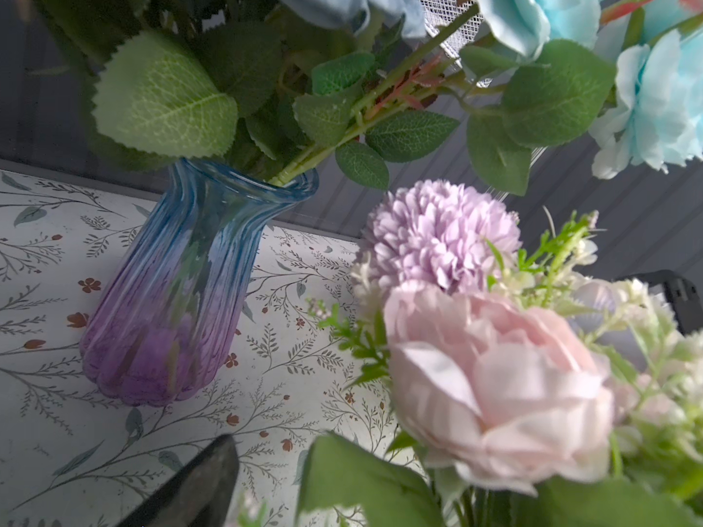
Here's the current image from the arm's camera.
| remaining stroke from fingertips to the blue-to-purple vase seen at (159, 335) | 13.3 centimeters. |
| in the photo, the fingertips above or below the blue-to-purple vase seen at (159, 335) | Below. |
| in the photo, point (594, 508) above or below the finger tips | Below. |
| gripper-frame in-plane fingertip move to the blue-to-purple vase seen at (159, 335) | Left 17.3 centimeters, down 6.3 centimeters. |
